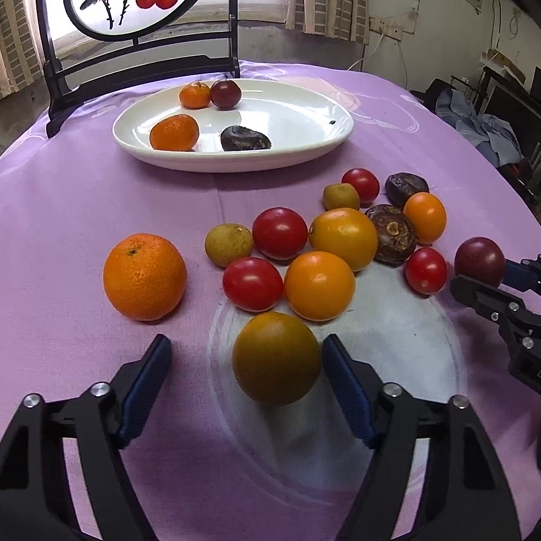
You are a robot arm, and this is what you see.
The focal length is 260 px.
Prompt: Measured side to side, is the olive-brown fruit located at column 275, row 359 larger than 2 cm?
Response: Yes.

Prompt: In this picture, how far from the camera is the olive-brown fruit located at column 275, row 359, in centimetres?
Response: 9.2 cm.

